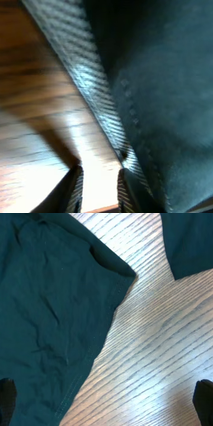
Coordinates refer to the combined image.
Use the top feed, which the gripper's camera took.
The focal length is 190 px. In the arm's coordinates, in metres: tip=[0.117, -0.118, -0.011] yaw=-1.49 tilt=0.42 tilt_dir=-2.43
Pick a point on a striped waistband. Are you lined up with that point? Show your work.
Striped waistband: at (89, 89)
Where the gripper would land: (97, 165)
Offset right in the picture ≈ -0.003 m
Offset up in the picture ≈ 0.052 m
Picture right, in the arm's axes = (cos(yaw), sin(yaw)) = (cos(-1.49), sin(-1.49)) = (0.081, -0.997)
Picture up, in the arm's axes = (-sin(yaw), cos(yaw)) = (0.997, 0.081)
Move = offset right × picture right + offset up × picture up = -0.003 × (0.081, -0.997) + 0.052 × (0.997, 0.081) = (0.052, 0.007) m
Target = tip + move = (0.117, -0.118) + (0.052, 0.007) = (0.169, -0.111) m
Length of the move = √(0.052² + 0.007²) = 0.052 m
Lined up (within 0.02 m)? 0.052 ≥ 0.02, so no
